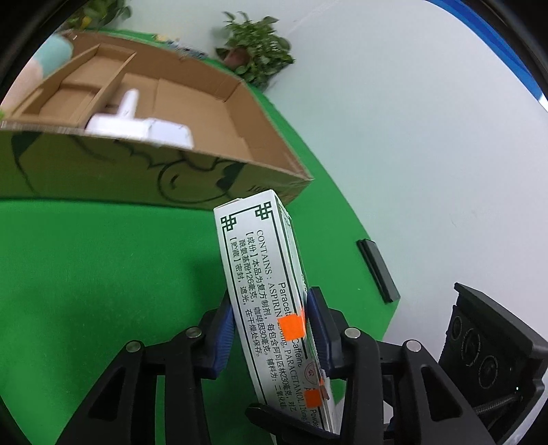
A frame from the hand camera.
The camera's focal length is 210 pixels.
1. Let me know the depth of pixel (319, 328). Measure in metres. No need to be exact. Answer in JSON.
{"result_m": 0.08}
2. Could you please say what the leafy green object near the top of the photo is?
It is a plant with green leaves.
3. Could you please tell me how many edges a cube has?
Twelve edges.
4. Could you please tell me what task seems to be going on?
Gripping a printed white box.
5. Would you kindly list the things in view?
There is a printed white box, a black gripper, a divided cardboard box with white items inside, a green surface, a small black bar and a green plant.
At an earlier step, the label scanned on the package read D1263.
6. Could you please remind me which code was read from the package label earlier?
D1263
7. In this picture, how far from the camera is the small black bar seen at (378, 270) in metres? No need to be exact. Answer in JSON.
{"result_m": 0.41}
